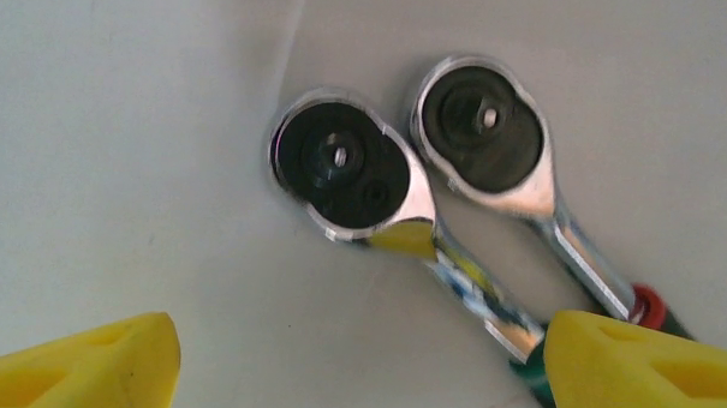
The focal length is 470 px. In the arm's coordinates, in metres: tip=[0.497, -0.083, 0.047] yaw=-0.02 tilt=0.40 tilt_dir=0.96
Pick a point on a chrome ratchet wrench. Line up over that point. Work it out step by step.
Chrome ratchet wrench: pixel (477, 126)
Where the gripper would land: (339, 292)
Gap right in the picture ~ 0.024 m
Gap up in the picture ~ 0.040 m
Picture right, in the arm's axes = (cos(yaw), sin(yaw)) = (cos(-0.02), sin(-0.02)) = (1.000, -0.020)
Picture up, in the arm's axes = (-sin(yaw), cos(yaw)) = (0.020, 1.000)
Move = gap right * picture right + gap up * picture up = 0.024 * (1.000, -0.020) + 0.040 * (0.020, 1.000) = (0.025, 0.040) m
Target = tip + move = (0.497, -0.083) + (0.025, 0.040) = (0.522, -0.043) m
Length of the move = sqrt(0.025**2 + 0.040**2) = 0.047 m
Lined up to begin with (within 0.02 m)? 0.047 >= 0.02, so no
